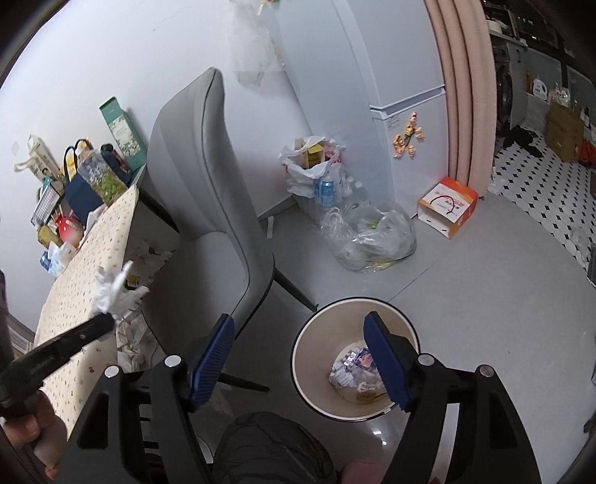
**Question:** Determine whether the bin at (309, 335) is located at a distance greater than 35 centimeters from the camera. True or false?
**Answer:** True.

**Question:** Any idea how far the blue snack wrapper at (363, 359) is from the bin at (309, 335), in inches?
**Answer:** ~8.5 inches.

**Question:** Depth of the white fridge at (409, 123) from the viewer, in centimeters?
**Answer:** ~64.3 centimeters.

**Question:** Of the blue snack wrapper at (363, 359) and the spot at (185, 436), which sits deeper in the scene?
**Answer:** The blue snack wrapper at (363, 359).

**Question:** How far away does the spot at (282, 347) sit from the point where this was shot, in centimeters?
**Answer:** ~87.1 centimeters.

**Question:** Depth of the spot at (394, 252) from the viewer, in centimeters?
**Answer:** ~79.0 centimeters.

